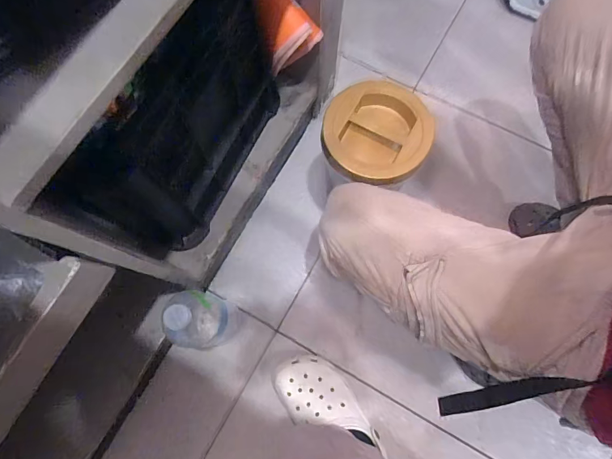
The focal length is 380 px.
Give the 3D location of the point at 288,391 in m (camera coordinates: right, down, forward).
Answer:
(-0.029, 0.272, 0.629)

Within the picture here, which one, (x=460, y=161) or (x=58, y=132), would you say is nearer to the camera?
(x=58, y=132)

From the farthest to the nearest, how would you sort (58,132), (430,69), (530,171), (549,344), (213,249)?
(430,69) → (530,171) → (213,249) → (549,344) → (58,132)

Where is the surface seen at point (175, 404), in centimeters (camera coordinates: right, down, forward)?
(-23.7, 31.9, 68.2)

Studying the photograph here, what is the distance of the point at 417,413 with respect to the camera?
656 millimetres

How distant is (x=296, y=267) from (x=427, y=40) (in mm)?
641

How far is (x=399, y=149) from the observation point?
55.5 cm

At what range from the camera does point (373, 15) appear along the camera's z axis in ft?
2.83

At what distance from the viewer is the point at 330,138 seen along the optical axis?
0.56 m

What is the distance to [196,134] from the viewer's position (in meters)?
0.48

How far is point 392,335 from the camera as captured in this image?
2.255 feet

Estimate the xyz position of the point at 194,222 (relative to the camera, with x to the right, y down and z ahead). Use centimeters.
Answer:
(-18.0, -1.0, 60.4)

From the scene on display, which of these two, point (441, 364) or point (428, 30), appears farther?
point (428, 30)

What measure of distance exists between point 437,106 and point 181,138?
594 millimetres

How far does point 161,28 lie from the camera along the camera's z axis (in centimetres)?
28.9

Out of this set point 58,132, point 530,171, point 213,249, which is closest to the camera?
point 58,132

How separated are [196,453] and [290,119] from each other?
2.046 ft

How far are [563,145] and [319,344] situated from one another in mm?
509

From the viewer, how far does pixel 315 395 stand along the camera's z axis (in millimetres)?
623

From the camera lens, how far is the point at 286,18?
0.54 meters

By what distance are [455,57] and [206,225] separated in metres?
0.68

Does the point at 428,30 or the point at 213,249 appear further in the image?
the point at 428,30

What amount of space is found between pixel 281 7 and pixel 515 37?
0.61m
